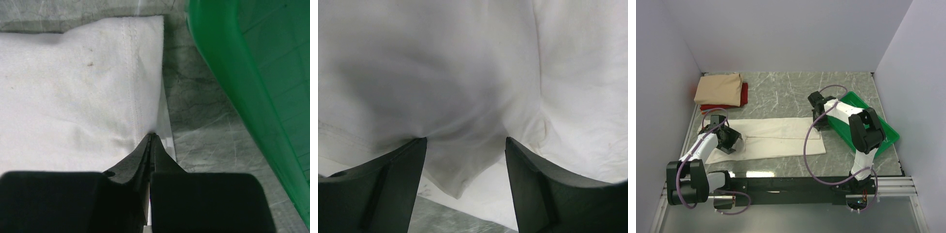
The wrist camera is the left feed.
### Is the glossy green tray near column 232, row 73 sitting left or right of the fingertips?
right

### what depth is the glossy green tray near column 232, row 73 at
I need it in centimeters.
approx. 5.8 cm

